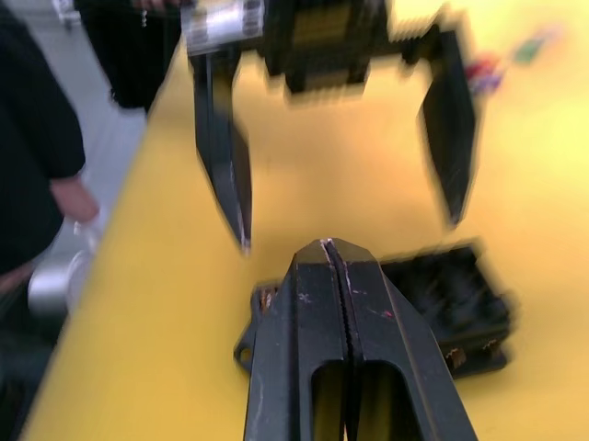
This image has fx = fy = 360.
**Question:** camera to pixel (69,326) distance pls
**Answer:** 16.1 cm

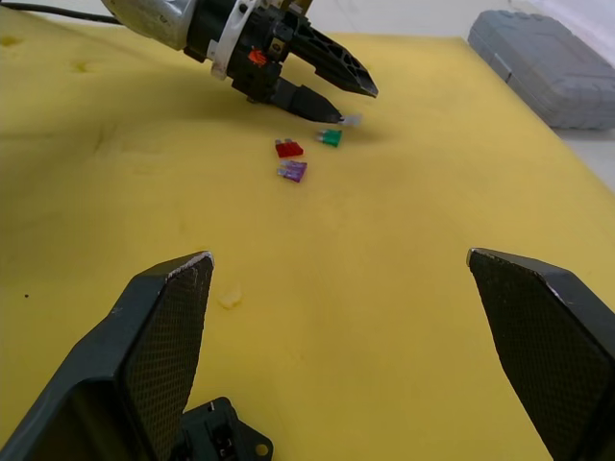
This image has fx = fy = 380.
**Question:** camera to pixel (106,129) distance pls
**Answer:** 26.8 cm

